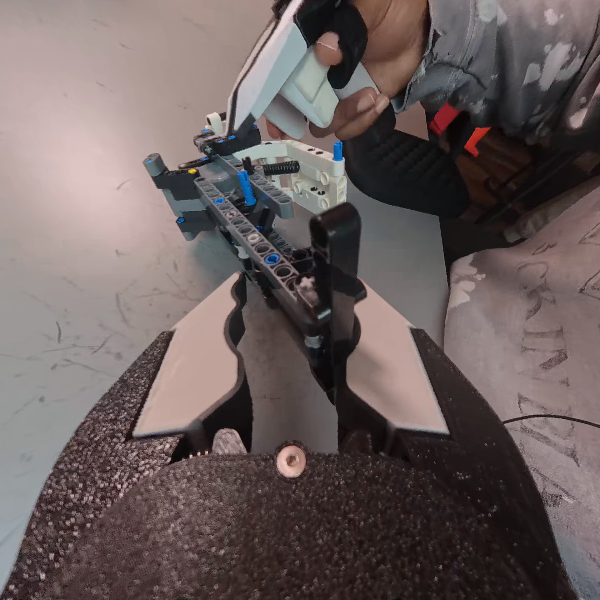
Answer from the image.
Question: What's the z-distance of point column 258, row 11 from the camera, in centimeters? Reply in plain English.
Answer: The depth of point column 258, row 11 is 39.6 centimeters.

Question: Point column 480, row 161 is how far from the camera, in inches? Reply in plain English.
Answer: Point column 480, row 161 has a depth from the camera of 80.5 inches.

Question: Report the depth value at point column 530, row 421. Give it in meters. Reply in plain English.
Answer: From the lens, point column 530, row 421 is about 0.160 meters away.

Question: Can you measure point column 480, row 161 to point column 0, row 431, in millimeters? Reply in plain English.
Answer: The distance from point column 480, row 161 to point column 0, row 431 is 2775 millimeters.

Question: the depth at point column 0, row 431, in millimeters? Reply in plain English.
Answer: Measured from the camera, point column 0, row 431 is 125 millimeters away.

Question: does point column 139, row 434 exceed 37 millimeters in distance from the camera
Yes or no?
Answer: Yes

